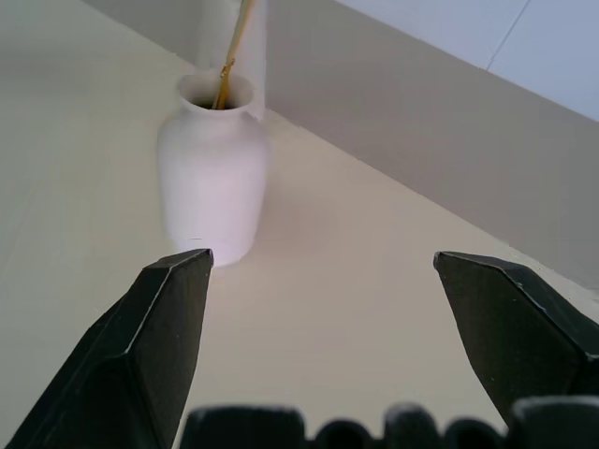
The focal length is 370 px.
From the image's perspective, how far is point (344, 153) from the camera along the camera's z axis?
45.1 centimetres

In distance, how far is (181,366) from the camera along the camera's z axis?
0.077 meters

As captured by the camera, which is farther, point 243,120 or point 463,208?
point 463,208

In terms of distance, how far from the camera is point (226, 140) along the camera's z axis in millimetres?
228

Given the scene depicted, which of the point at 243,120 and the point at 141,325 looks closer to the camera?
the point at 141,325

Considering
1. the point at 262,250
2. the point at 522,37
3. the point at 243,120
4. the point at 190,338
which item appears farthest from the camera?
the point at 522,37

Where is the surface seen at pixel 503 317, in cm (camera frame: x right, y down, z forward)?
(4.2, 1.9, 7.4)

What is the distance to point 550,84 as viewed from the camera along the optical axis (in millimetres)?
631

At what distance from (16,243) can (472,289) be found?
33.3cm

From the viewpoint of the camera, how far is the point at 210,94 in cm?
24.2

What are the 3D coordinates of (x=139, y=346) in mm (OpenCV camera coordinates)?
(-25, 20, 60)

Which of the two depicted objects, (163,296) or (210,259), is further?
(210,259)

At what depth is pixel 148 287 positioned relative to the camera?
7.0cm

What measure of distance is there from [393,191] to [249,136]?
23.9 centimetres

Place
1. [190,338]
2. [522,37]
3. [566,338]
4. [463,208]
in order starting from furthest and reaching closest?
[522,37] → [463,208] → [190,338] → [566,338]

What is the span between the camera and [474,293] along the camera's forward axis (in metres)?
0.084

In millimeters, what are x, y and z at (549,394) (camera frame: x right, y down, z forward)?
(44, 30, 63)

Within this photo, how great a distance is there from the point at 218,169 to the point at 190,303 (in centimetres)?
16.4

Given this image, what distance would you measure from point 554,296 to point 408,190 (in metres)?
0.377

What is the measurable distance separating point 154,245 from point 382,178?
0.264 metres

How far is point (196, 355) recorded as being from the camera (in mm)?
89

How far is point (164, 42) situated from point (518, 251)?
543 millimetres

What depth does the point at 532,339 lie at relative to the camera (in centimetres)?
6.7
